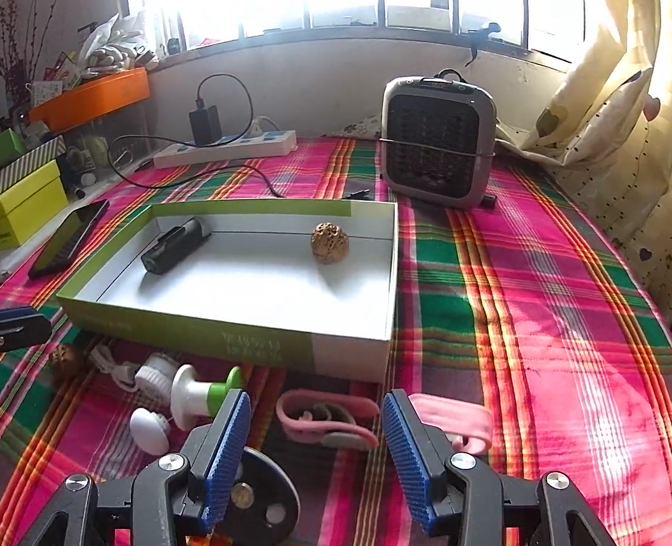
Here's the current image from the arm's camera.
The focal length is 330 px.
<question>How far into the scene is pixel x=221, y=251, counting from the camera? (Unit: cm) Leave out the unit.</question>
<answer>28.0</answer>
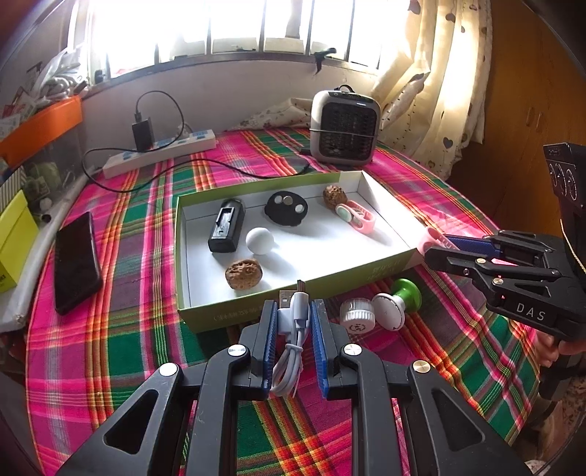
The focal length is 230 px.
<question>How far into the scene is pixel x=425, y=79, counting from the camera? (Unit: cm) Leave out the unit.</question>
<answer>42.8</answer>
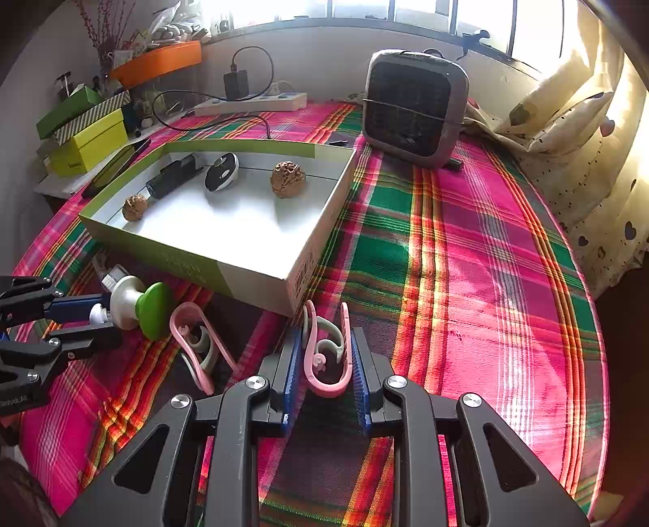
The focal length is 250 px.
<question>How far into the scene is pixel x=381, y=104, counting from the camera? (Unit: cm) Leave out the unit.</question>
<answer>22.9</answer>
